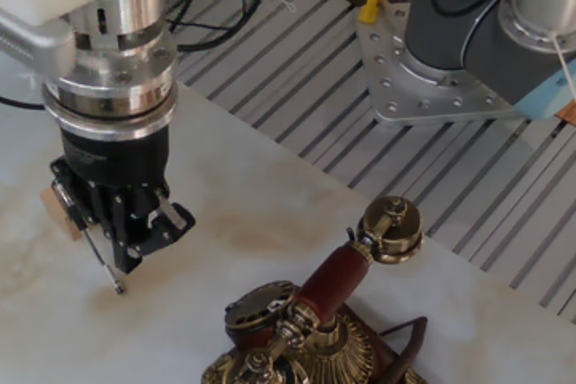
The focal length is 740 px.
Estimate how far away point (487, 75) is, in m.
0.91
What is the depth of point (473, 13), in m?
0.90
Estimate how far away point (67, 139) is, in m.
0.50
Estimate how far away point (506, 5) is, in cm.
84.9
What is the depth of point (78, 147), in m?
0.49
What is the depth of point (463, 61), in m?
0.93
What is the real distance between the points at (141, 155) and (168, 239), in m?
0.07
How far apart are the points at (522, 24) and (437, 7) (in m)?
0.13
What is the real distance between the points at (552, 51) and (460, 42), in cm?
13.0
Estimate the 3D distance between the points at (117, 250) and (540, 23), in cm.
52.8
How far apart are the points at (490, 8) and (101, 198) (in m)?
0.57
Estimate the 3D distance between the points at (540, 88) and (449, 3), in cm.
15.7
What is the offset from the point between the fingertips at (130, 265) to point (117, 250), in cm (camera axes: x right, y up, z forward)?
-0.5, 1.1, -2.6
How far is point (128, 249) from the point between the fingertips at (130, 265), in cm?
3.3
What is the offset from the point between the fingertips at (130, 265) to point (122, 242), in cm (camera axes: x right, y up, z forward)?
0.3, 1.7, -4.2
